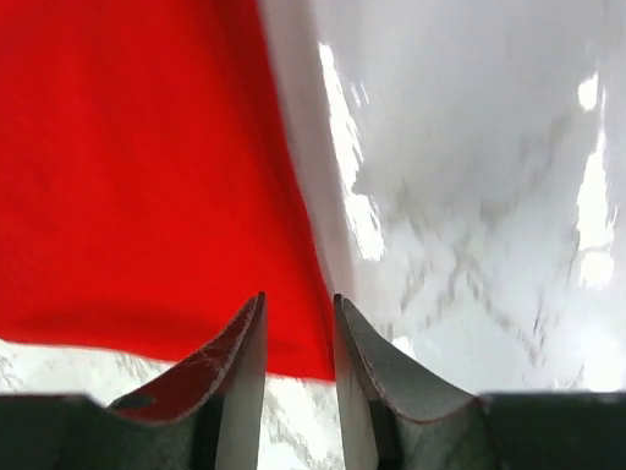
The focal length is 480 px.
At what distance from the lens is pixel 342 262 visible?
0.193 meters

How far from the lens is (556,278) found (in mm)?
162

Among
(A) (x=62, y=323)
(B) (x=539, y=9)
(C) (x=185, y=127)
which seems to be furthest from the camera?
(A) (x=62, y=323)

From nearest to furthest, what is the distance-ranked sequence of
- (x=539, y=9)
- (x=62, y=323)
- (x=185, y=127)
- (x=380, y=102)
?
(x=539, y=9)
(x=380, y=102)
(x=185, y=127)
(x=62, y=323)

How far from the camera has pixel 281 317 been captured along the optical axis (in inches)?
8.17

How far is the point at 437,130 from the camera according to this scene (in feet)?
0.504

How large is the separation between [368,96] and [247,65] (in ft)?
0.140

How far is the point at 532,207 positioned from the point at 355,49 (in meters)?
0.076

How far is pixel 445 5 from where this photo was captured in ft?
0.447

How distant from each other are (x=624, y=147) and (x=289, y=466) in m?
0.238

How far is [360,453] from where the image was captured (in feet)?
0.257

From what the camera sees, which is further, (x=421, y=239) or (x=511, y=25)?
(x=421, y=239)

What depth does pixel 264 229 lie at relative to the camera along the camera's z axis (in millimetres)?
190

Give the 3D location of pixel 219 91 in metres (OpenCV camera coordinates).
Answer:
(-0.033, -0.050, 0.167)

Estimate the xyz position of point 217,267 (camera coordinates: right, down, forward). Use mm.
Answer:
(-42, 14, 207)

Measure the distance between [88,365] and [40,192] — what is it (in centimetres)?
14.5

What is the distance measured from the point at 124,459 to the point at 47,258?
0.230 m

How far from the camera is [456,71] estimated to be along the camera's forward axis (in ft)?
0.470

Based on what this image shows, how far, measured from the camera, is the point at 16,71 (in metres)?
0.188

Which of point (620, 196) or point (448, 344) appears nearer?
point (620, 196)

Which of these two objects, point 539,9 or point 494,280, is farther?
point 494,280

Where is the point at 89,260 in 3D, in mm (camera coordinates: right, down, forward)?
(-109, 12, 230)

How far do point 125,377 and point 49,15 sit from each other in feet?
0.709
